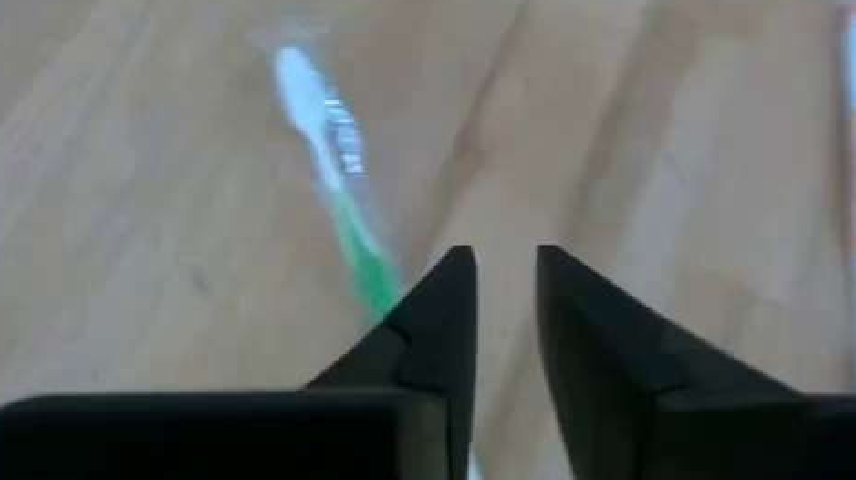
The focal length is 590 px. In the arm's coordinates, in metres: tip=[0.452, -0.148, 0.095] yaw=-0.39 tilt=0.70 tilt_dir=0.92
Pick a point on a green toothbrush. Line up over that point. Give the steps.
Green toothbrush: at (336, 185)
Where the gripper would land: (415, 309)
Offset right in the image ≈ -0.029 m
Offset up in the image ≈ 0.042 m
Image right, in the arm's axes = (cos(yaw), sin(yaw)) = (cos(-0.39), sin(-0.39)) = (0.925, -0.380)
Image up, in the arm's axes = (-sin(yaw), cos(yaw)) = (0.380, 0.925)
Move = offset right × image right + offset up × image up = -0.029 × (0.925, -0.380) + 0.042 × (0.380, 0.925) = (-0.011, 0.050) m
Goal = tip + move = (0.452, -0.148) + (-0.011, 0.050) = (0.441, -0.098) m
Distance to move = √((-0.011)² + 0.050²) = 0.051 m
Lined up to begin with (within 0.02 m)? 0.051 ≥ 0.02, so no
